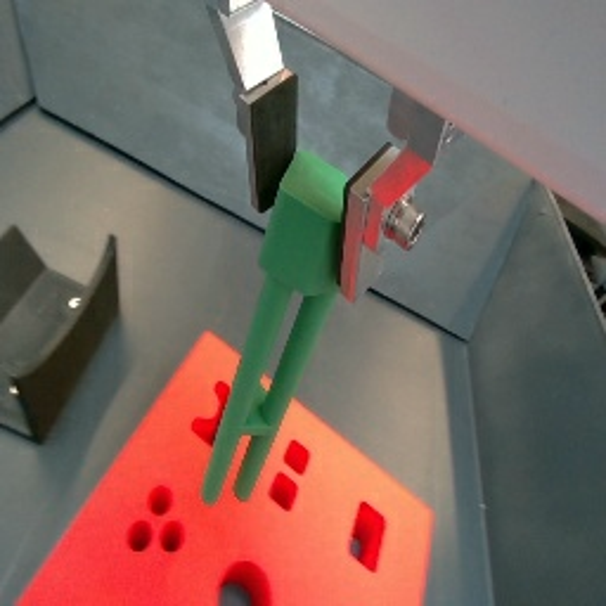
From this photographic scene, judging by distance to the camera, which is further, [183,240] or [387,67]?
[183,240]

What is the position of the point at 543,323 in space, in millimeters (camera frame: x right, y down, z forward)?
(281, 17, 417)

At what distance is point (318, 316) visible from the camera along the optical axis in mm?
156

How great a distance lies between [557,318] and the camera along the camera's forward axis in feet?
1.324

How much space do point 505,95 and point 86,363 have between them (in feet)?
1.172

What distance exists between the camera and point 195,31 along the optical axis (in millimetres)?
485

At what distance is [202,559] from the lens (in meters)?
0.243

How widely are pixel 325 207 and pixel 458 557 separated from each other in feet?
1.114

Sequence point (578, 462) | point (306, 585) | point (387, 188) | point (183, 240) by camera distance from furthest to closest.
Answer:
1. point (183, 240)
2. point (578, 462)
3. point (306, 585)
4. point (387, 188)

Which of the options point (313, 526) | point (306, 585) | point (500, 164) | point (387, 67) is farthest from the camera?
point (500, 164)

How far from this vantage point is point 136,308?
0.381m

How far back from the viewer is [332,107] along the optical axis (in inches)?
19.51

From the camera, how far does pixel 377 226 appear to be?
0.358 ft

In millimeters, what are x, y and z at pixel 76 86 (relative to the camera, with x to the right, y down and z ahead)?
(-288, -214, 480)

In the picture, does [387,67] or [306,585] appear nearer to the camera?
[387,67]

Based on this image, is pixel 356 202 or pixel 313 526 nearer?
pixel 356 202

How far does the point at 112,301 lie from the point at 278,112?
0.282 metres

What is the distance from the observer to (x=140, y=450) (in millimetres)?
265

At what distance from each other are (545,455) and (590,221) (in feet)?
1.743

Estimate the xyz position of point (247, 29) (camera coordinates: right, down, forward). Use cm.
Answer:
(-1.6, -6.6, 11.7)

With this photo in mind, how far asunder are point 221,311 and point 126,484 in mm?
185

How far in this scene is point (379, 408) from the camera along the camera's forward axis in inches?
16.22

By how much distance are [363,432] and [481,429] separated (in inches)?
6.03
